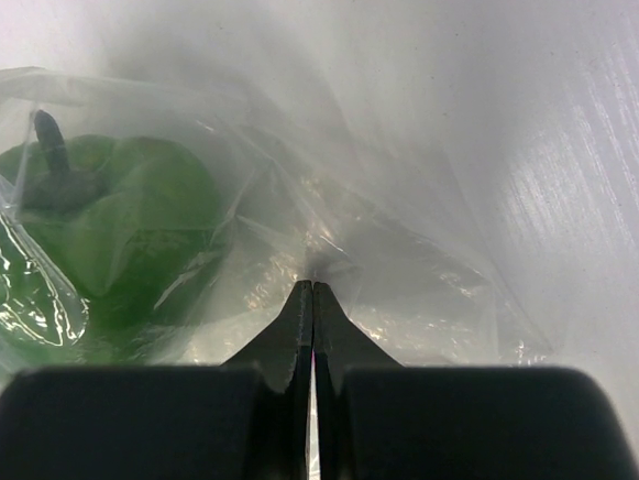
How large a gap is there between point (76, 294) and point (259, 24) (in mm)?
91

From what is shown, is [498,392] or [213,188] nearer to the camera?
[498,392]

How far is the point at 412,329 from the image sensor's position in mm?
144

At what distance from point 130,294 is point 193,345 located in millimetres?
48

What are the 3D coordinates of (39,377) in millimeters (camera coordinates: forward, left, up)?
(34, 22, -11)

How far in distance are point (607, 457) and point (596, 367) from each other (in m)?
0.126

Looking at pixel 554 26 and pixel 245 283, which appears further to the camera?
pixel 245 283

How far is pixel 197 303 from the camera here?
0.444 ft

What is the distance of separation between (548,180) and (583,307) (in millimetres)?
41

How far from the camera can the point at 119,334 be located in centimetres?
11.0

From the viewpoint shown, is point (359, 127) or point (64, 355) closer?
point (64, 355)

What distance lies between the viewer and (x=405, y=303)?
14.0 centimetres

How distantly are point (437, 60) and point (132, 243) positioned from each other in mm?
96

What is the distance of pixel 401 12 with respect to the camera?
0.117m

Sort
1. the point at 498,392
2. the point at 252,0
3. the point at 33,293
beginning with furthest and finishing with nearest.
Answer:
the point at 252,0
the point at 33,293
the point at 498,392

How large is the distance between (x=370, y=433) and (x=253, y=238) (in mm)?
113

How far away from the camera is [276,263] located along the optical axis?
5.59 inches

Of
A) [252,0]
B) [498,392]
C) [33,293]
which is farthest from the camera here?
[252,0]

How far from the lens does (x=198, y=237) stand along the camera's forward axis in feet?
0.413

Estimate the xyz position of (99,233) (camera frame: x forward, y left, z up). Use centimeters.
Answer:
(10.7, 5.5, 0.1)

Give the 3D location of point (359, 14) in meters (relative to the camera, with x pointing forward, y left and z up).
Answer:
(0.120, -0.011, 0.063)

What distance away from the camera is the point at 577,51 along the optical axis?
0.356 feet

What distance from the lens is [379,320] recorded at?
0.474ft
